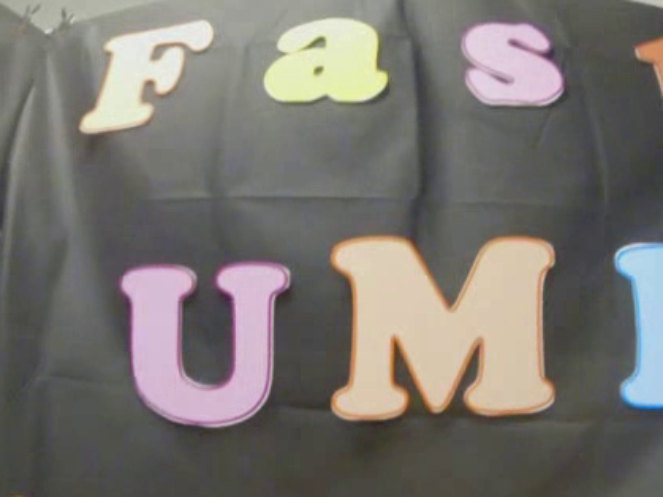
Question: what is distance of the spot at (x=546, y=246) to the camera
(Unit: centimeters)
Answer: 77.0 cm

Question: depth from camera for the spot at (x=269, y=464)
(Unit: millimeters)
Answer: 726 mm

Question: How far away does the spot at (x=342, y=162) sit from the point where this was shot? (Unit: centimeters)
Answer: 85.6 cm

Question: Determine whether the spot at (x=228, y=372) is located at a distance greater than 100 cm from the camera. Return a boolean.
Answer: false

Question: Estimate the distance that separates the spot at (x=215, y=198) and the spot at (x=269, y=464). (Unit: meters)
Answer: 0.507 m

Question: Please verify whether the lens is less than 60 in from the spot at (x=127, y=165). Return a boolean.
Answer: true

